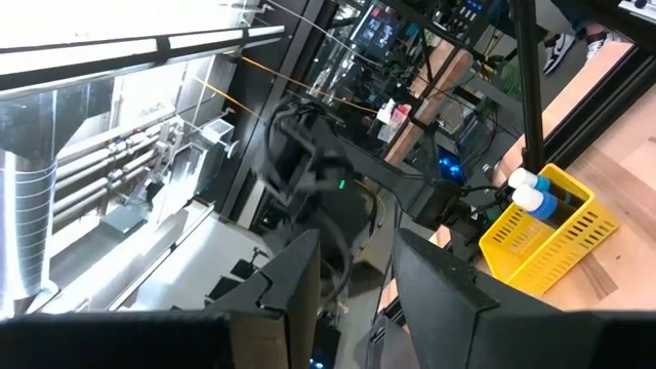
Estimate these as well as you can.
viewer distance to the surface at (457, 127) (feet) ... 9.6
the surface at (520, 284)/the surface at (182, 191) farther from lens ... surface at (182, 191)
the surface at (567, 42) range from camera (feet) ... 8.2
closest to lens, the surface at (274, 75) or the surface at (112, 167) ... surface at (112, 167)
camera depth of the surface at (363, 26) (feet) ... 10.4
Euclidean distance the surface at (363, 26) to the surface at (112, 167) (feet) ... 9.5
